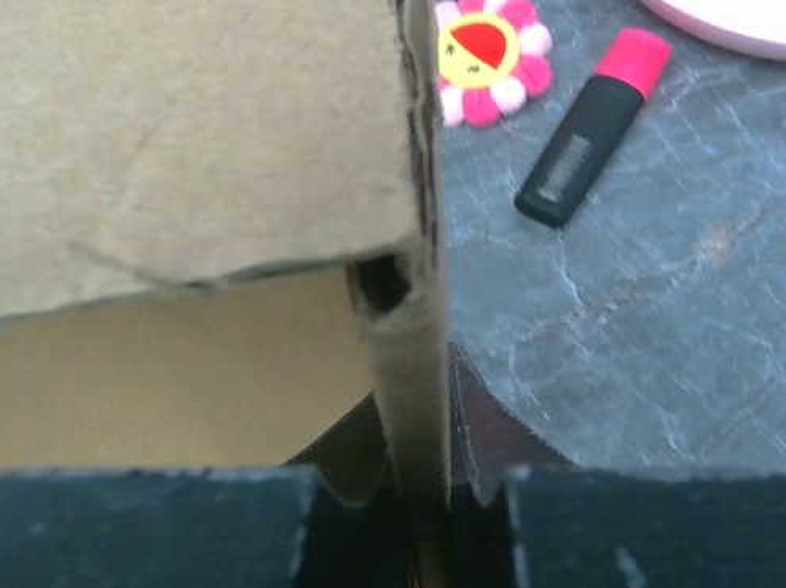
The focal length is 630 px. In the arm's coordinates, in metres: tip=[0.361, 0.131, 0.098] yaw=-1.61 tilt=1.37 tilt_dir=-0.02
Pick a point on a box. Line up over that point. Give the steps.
Box: pixel (187, 212)
Spot straight below the gripper: (434, 356)
Error right in the image ~ -0.010 m
Error up in the image ~ -0.026 m (measured in the arm's xy plane; from this camera angle, the point appears above the landing spot)
Image right, in the arm's axes = (cos(yaw), sin(yaw)) = (cos(-1.61), sin(-1.61)) = (-0.039, -0.999)
Image up, in the arm's axes = (-sin(yaw), cos(yaw)) = (0.999, -0.039)
Move = error right * image right + error up * image up = -0.010 * (-0.039, -0.999) + (-0.026) * (0.999, -0.039) = (-0.026, 0.011) m
New position = tip + move = (0.361, 0.131) + (-0.026, 0.011) = (0.335, 0.142) m
Distance to move = sqrt((-0.026)**2 + 0.011**2) = 0.028 m
Already lined up (within 0.02 m)? 0.028 >= 0.02, so no
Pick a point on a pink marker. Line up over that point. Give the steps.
Pink marker: pixel (613, 96)
Spot straight below the gripper: (434, 356)
Error right in the image ~ 0.071 m
Error up in the image ~ 0.139 m
Image right, in the arm's axes = (cos(yaw), sin(yaw)) = (cos(-1.61), sin(-1.61)) = (-0.039, -0.999)
Image up, in the arm's axes = (-sin(yaw), cos(yaw)) = (0.999, -0.039)
Move = error right * image right + error up * image up = 0.071 * (-0.039, -0.999) + 0.139 * (0.999, -0.039) = (0.136, -0.076) m
New position = tip + move = (0.361, 0.131) + (0.136, -0.076) = (0.497, 0.055) m
Distance to move = sqrt(0.136**2 + (-0.076)**2) = 0.156 m
Already lined up (within 0.02 m)? 0.156 >= 0.02, so no
